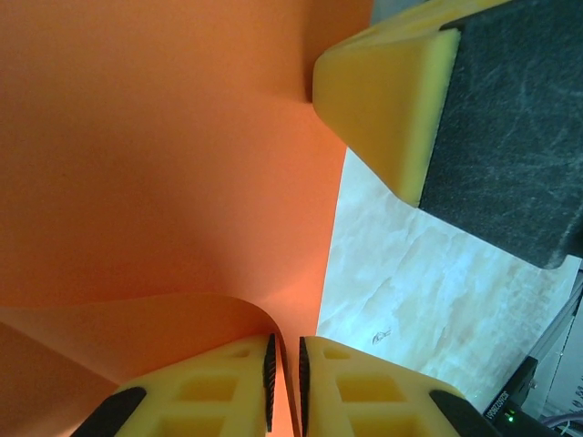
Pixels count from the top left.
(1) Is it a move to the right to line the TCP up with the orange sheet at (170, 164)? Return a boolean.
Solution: False
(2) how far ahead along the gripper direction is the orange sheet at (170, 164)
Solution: Approx. 0.6cm
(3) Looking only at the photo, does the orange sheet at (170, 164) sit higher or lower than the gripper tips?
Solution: Higher
